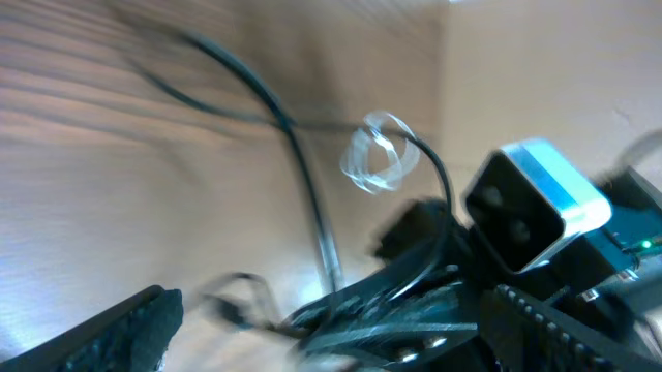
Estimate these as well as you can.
**Question:** Please tell me the depth of pixel (554, 211) as seen from the camera. Give it in cm. No need to be exact. Number only.
**Answer:** 12

**Question:** How far does the camera sit from pixel (144, 194) (cm)? No need to be exact. Number only.
**Answer:** 27

**Question:** What distance is pixel (11, 272) from the camera at (cm)? No need to be exact. Number only.
**Answer:** 21

**Question:** how far away is pixel (633, 96) from the camera in this shot
Give it in cm. No need to be exact. Number only.
**Answer:** 65

**Question:** Is pixel (1, 179) less than 30 centimeters from the camera?
**Answer:** yes

